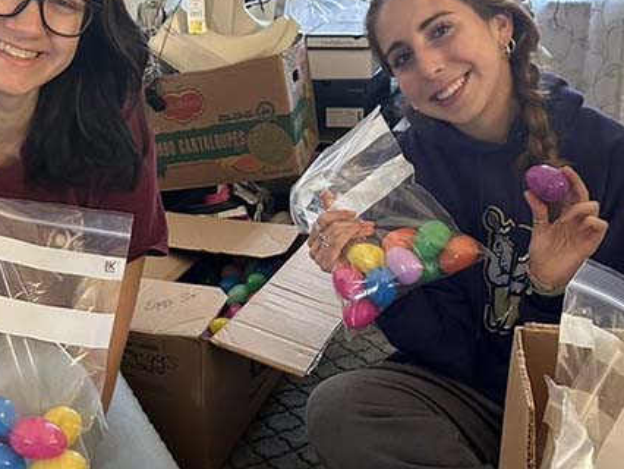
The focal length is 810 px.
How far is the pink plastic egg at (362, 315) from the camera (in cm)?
110.3
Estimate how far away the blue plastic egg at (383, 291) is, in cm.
109.6
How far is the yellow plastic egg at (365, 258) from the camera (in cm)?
109.2
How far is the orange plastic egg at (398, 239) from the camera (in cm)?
111.4
